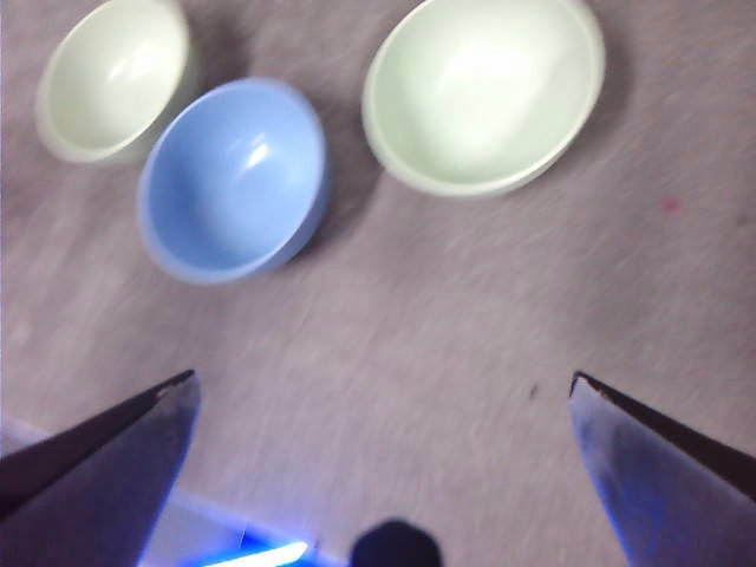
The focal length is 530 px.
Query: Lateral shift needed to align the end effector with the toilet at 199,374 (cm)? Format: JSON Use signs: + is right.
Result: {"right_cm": null}
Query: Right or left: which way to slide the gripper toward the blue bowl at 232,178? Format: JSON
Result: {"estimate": "left"}
